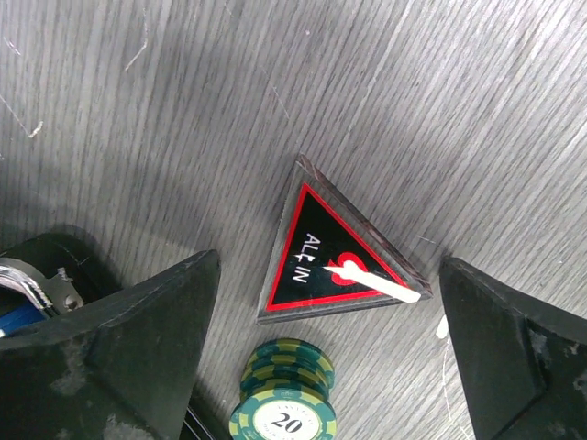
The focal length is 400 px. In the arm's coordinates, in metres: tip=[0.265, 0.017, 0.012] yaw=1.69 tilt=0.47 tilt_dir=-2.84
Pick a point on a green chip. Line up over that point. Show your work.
Green chip: pixel (285, 412)
Where the gripper would land: (327, 266)
Gap right in the picture ≈ -0.015 m
Gap up in the picture ≈ -0.058 m
Picture right, in the arm's axes = (cos(yaw), sin(yaw)) = (cos(1.69), sin(1.69)) = (-0.119, 0.993)
Picture up, in the arm's axes = (-sin(yaw), cos(yaw)) = (-0.993, -0.119)
Move = gap right * picture right + gap up * picture up = -0.015 * (-0.119, 0.993) + (-0.058) * (-0.993, -0.119) = (0.059, -0.008) m
New position = tip + move = (0.265, 0.017) + (0.059, -0.008) = (0.324, 0.009) m
Length of the move = sqrt(0.059^2 + (-0.008)^2) = 0.060 m
Lined up to begin with (within 0.02 m)? 0.060 >= 0.02, so no
